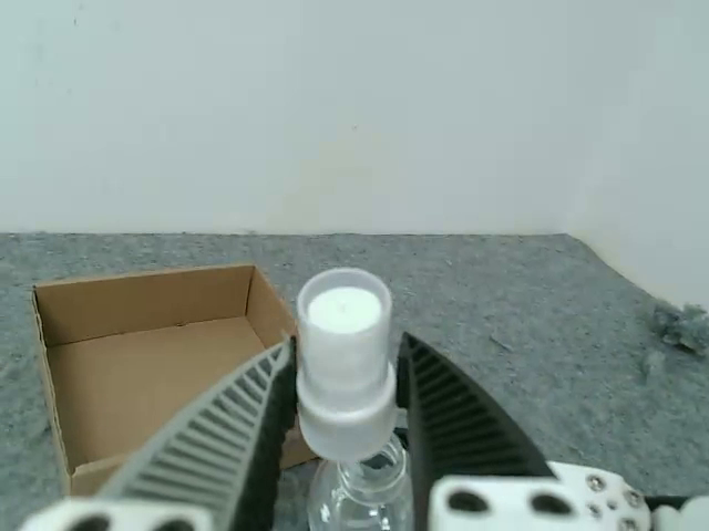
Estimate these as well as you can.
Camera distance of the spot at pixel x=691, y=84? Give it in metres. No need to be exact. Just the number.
0.69
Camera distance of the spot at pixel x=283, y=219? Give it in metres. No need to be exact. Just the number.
0.64
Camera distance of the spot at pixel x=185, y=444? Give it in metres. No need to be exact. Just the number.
0.09
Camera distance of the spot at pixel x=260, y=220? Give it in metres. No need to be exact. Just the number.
0.62
